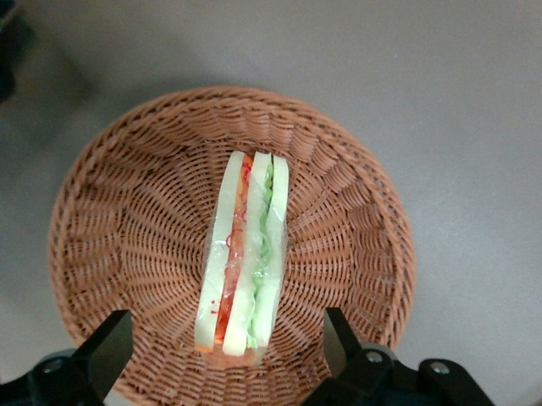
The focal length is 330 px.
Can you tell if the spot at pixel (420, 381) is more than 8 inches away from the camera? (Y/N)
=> N
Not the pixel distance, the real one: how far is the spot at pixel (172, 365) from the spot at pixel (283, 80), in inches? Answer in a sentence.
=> The segment joining the spot at pixel (172, 365) and the spot at pixel (283, 80) has a length of 11.1 inches.
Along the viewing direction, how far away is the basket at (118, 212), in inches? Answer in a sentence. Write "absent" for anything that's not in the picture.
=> From where the picture was taken, the basket at (118, 212) is about 11.5 inches away.
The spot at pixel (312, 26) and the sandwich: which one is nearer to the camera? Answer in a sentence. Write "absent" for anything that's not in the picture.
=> Out of the spot at pixel (312, 26) and the sandwich, closest to the camera is the sandwich.
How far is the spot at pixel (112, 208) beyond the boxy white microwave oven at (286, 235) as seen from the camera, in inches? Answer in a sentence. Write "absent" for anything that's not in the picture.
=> absent
